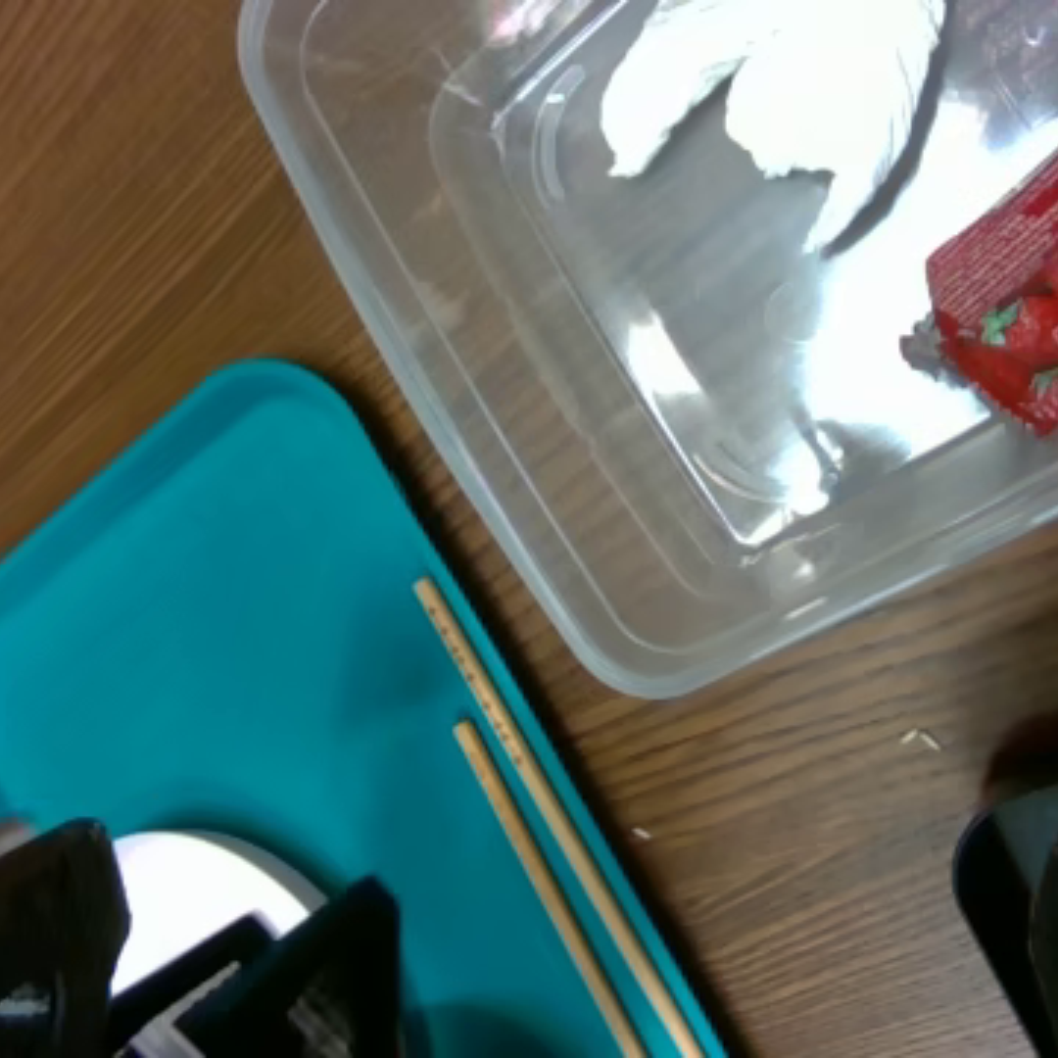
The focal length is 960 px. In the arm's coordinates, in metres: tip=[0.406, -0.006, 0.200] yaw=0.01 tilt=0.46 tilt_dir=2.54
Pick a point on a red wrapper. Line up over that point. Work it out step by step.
Red wrapper: pixel (1056, 277)
Spot straight below the gripper: (837, 531)
Offset right in the image ≈ 0.051 m
Offset up in the image ≈ 0.069 m
Image right, in the arm's axes = (cos(yaw), sin(yaw)) = (cos(0.01), sin(0.01)) = (1.000, 0.010)
Image up, in the arm's axes = (-sin(yaw), cos(yaw)) = (-0.010, 1.000)
Move = offset right × image right + offset up × image up = 0.051 × (1.000, 0.010) + 0.069 × (-0.010, 1.000) = (0.050, 0.070) m
Goal = tip + move = (0.406, -0.006) + (0.050, 0.070) = (0.456, 0.064) m
Length of the move = √(0.050² + 0.070²) = 0.086 m
Already lined up (within 0.02 m)? 0.086 ≥ 0.02, so no
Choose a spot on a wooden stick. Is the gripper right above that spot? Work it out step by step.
Wooden stick: pixel (480, 686)
Spot straight below the gripper: (837, 531)
Offset right in the image ≈ -0.117 m
Offset up in the image ≈ -0.062 m
Image right, in the arm's axes = (cos(yaw), sin(yaw)) = (cos(0.01), sin(0.01)) = (1.000, 0.010)
Image up, in the arm's axes = (-sin(yaw), cos(yaw)) = (-0.010, 1.000)
Move = offset right × image right + offset up × image up = -0.117 × (1.000, 0.010) + (-0.062) × (-0.010, 1.000) = (-0.116, -0.063) m
Goal = tip + move = (0.406, -0.006) + (-0.116, -0.063) = (0.290, -0.069) m
Length of the move = √((-0.116)² + (-0.063)²) = 0.132 m
Lined up (within 0.02 m)? 0.132 ≥ 0.02, so no
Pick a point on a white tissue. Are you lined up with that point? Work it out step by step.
White tissue: pixel (827, 60)
Spot straight below the gripper: (837, 531)
Offset right in the image ≈ -0.005 m
Offset up in the image ≈ 0.125 m
Image right, in the arm's axes = (cos(yaw), sin(yaw)) = (cos(0.01), sin(0.01)) = (1.000, 0.010)
Image up, in the arm's axes = (-sin(yaw), cos(yaw)) = (-0.010, 1.000)
Move = offset right × image right + offset up × image up = -0.005 × (1.000, 0.010) + 0.125 × (-0.010, 1.000) = (-0.006, 0.125) m
Goal = tip + move = (0.406, -0.006) + (-0.006, 0.125) = (0.400, 0.119) m
Length of the move = √((-0.006)² + 0.125²) = 0.125 m
Lined up (within 0.02 m)? 0.125 ≥ 0.02, so no
